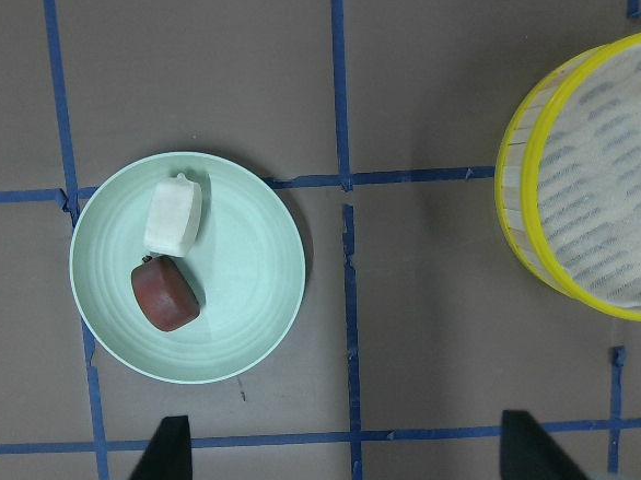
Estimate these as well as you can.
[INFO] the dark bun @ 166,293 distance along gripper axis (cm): 25.8
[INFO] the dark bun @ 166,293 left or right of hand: left
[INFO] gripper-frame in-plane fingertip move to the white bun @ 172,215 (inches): left 4.7; up 2.1
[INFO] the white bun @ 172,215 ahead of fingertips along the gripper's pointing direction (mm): 260
